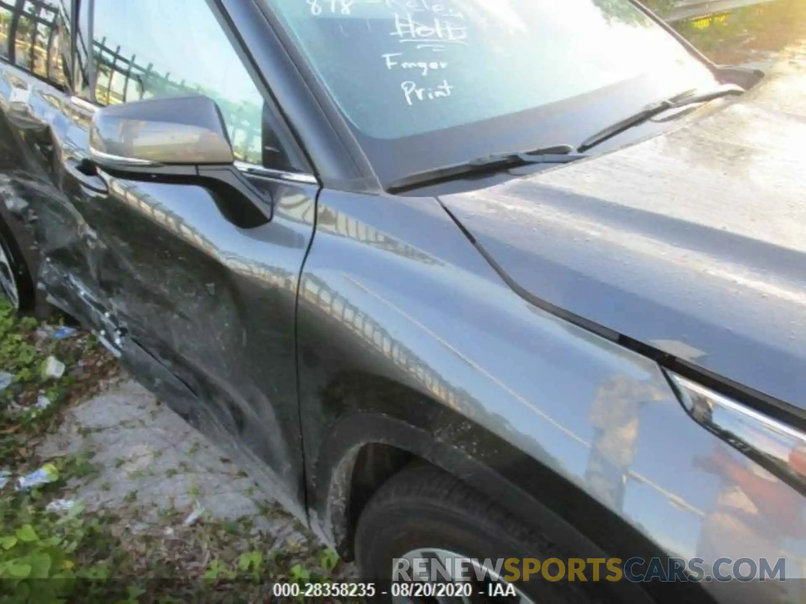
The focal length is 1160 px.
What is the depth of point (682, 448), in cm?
147.3
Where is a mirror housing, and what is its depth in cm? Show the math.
Location: (176, 151)
Opposite edges: (96, 113), (270, 200)
Apparent size = √((270 - 96)² + (200 - 113)²) = 195 px
Physical size ≈ 32.3 cm
Depth = focal length × physical size / apparent size = 1160 × 32.3 / 195 = 192.1 cm
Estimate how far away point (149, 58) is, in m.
2.259
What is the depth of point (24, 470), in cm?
271.7
